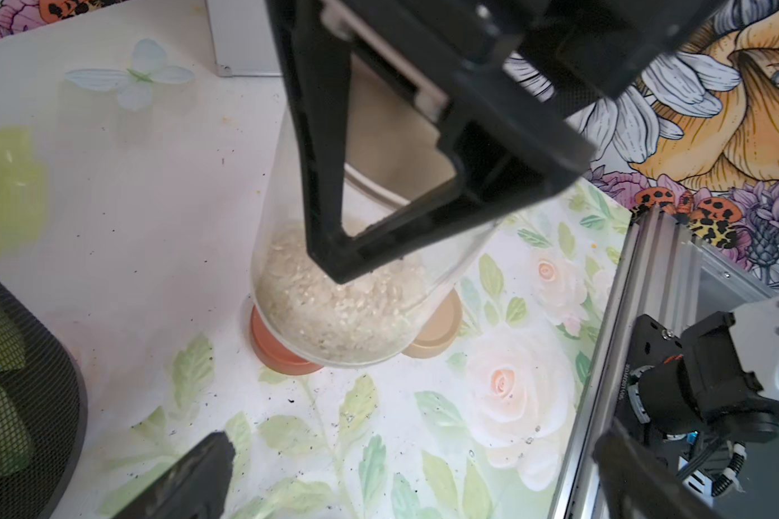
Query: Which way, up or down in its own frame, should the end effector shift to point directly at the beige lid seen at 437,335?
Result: down
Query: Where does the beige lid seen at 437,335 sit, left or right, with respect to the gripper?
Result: right
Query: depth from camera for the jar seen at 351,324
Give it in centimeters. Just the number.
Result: 16.4
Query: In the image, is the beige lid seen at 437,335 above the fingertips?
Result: yes
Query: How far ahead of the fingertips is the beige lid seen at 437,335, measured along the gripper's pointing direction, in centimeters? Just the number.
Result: 22.1
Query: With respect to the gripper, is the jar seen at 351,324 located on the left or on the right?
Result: left
